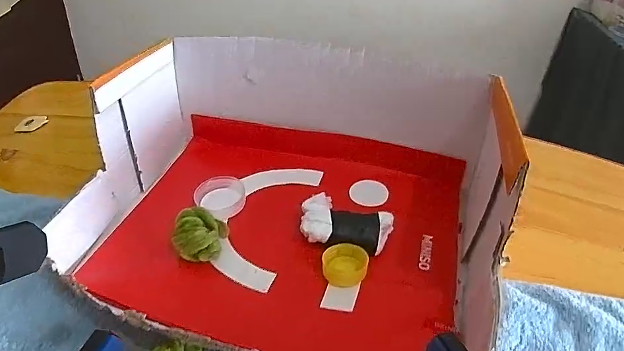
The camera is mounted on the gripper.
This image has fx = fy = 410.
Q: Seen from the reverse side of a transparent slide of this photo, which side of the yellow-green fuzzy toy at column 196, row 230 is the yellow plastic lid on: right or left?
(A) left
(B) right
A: (A) left
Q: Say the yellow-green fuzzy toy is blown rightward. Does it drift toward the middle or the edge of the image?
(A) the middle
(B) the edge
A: (A) the middle
